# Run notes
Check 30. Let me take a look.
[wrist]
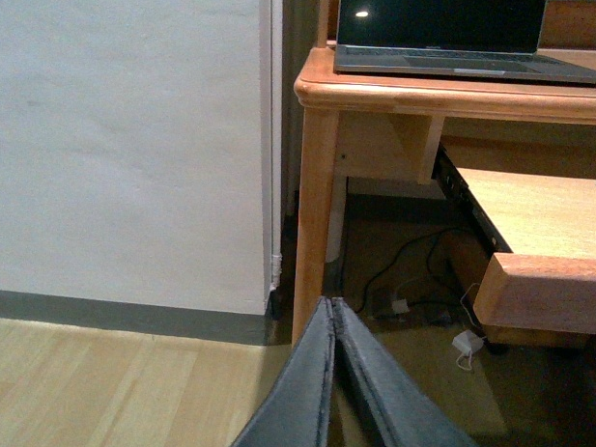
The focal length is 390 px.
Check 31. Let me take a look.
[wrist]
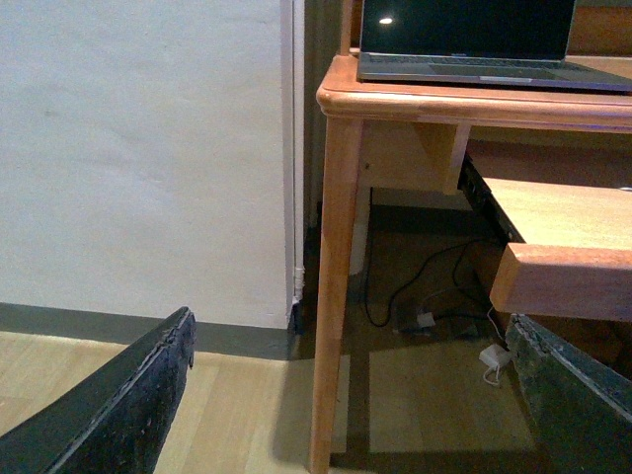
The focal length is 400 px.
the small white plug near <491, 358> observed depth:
1014 mm
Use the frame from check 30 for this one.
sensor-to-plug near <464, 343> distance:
1021 mm
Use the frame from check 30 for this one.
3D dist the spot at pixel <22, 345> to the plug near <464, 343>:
1169 mm
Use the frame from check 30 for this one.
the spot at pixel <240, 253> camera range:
874 mm
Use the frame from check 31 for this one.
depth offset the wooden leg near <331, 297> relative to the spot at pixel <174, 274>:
-368 mm
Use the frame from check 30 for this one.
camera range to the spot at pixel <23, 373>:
924 mm
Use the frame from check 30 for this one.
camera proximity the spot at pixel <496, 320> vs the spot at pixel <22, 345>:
the spot at pixel <496, 320>
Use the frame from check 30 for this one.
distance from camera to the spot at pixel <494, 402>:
907 mm
